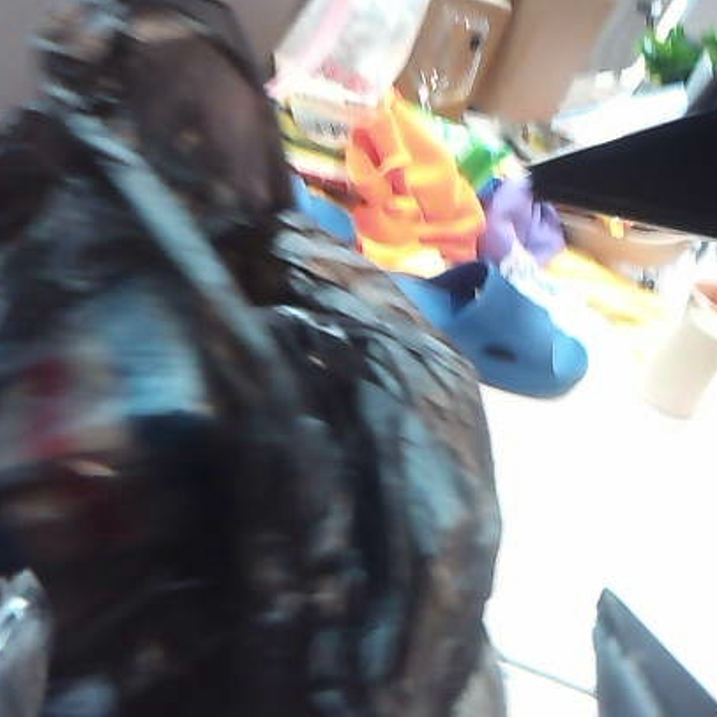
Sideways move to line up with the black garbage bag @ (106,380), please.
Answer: 39 millimeters to the left
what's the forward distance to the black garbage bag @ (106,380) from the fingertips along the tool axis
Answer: 46 millimeters
